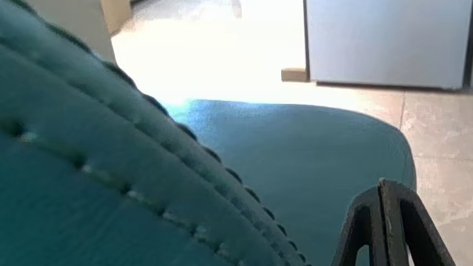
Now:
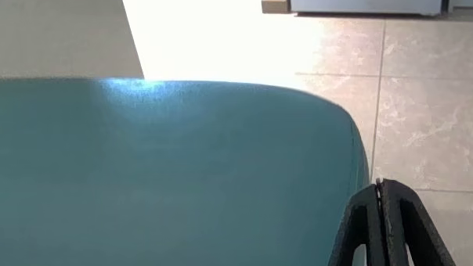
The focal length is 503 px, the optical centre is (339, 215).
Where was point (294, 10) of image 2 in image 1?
[313, 79]
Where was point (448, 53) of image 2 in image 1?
[468, 131]
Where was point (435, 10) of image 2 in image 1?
[456, 84]
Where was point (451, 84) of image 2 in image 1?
[470, 165]
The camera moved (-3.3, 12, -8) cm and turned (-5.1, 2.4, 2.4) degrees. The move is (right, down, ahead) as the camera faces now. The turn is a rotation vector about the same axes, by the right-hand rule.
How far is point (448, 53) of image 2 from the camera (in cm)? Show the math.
Same point in image 1: (468, 131)
Lens distortion: small
Corrected for the turn = (468, 131) rotated by (5.1, -2.4, -2.4) degrees = (443, 80)
Disparity in y = 80 - 53 = 27 px
Pixels from centre = 80 - 215 = -135 px
Depth = (focal length * move down - pixels from centre * move ahead) / disparity = (503 * 12 - (-135) * (-8)) / 27 = (6036 - 1080) / 27 = 4956 / 27 = 183.6 cm
